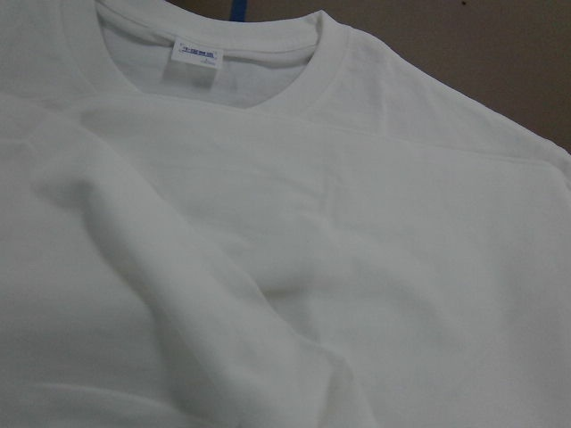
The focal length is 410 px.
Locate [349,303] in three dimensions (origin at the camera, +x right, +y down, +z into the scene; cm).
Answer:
(3.6, 5.2, 23.5)

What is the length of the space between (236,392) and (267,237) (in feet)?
0.272

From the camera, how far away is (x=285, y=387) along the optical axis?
20.6 cm

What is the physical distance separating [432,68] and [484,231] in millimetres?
133

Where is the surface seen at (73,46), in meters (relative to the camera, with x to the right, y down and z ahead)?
(-0.128, -0.100, 0.248)

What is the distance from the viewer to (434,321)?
24.3 centimetres

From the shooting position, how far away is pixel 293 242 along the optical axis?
0.239m

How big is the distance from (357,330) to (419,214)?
8.7 cm

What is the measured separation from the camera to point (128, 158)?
234 millimetres

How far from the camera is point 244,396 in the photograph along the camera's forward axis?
0.651ft

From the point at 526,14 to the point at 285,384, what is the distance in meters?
0.377

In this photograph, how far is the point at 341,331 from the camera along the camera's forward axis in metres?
0.229

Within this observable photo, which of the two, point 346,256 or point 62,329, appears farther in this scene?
point 346,256

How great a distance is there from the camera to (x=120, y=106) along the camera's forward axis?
243 mm

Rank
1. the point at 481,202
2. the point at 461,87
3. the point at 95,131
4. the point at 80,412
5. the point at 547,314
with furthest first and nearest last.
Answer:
the point at 461,87
the point at 481,202
the point at 547,314
the point at 95,131
the point at 80,412

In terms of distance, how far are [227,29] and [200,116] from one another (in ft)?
0.232

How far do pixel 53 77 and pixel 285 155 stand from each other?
142 millimetres

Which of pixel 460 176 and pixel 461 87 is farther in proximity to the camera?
pixel 461 87

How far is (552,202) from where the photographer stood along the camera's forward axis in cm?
29.7

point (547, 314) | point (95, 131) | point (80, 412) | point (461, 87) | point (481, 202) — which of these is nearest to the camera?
point (80, 412)

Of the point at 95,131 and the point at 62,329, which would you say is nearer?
the point at 62,329

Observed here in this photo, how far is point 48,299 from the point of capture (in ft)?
0.642

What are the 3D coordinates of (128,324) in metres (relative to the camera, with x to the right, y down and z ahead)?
(-0.078, 0.055, 0.203)
